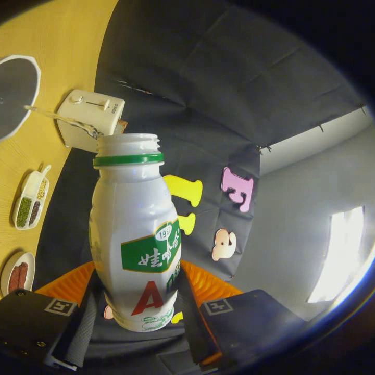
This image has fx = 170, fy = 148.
The camera's distance to the white bottle at column 133, row 234 comes out to 7.7cm.
In this image, the depth of the spot at column 220, row 179 is roughly 123.0cm.
Depth-wise, of the spot at column 216, row 183 and the cream toaster at column 89, row 118, the nearer is the cream toaster at column 89, row 118.
Measured from the camera, the spot at column 127, row 245 is 7.7cm away.
Of the spot at column 54, row 211 and the spot at column 67, row 86, the camera is closer to the spot at column 67, row 86.
